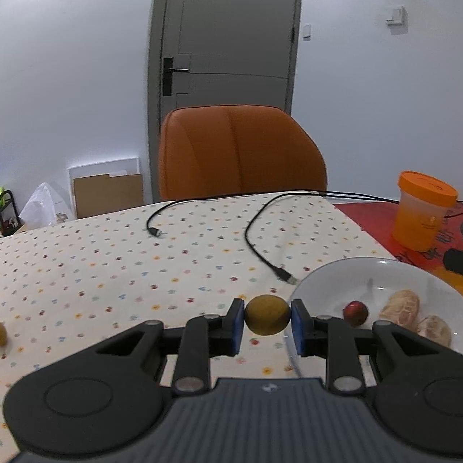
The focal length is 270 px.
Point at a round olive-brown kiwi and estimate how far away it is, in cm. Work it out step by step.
Pixel: (267, 314)
Opposite edges: (267, 294), (267, 335)
Span in pixels = 335 - 294 = 41 px
True span: about 2.2 cm
Depth = focal length * true span / span in pixels = 270 * 2.2 / 41 = 14.5 cm
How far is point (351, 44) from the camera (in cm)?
95.8
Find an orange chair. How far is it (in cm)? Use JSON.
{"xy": [241, 152], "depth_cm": 64.0}
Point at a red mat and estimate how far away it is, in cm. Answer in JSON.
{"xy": [373, 220], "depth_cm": 46.0}
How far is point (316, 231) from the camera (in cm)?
40.4
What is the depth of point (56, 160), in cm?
117.3
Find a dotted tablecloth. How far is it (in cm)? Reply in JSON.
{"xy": [90, 260], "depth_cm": 29.3}
